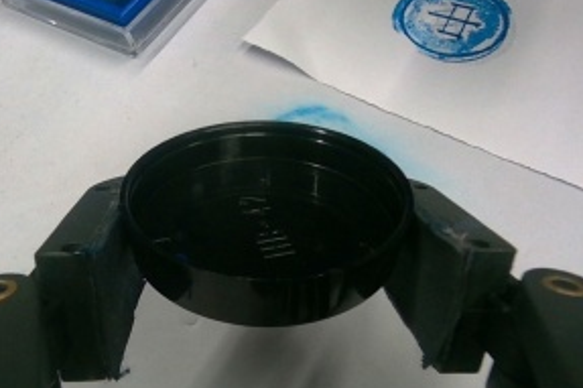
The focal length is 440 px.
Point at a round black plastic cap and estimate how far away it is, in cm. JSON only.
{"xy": [267, 222], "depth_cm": 9.0}
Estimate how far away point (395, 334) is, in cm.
12.4
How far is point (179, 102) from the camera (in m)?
0.17
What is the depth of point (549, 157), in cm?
14.2
